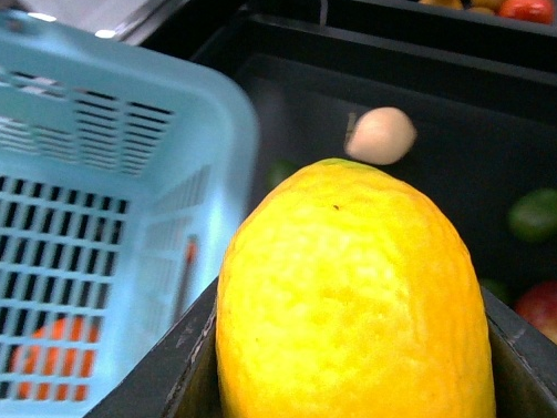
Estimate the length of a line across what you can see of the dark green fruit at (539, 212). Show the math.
Physical size ≈ 5.8 cm
Endpoints: (526, 195), (555, 234)
Size in pixels = √((555 − 526)² + (234 − 195)²) = 49 px
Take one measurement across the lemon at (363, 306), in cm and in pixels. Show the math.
Physical size ≈ 4.5 cm
Endpoints: (217, 306), (483, 306)
Size in pixels = 483 − 217 = 266 px
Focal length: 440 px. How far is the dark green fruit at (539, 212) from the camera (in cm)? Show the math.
Depth = focal length × physical size / size in pixels = 440 × 5.8 / 49 = 52.1 cm
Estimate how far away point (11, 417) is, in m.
0.346
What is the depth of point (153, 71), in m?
0.241
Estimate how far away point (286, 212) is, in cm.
7.5
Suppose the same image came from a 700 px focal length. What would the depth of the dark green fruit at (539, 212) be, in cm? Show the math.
Depth = focal length × physical size / size in pixels = 700 × 5.8 / 49 = 82.9 cm
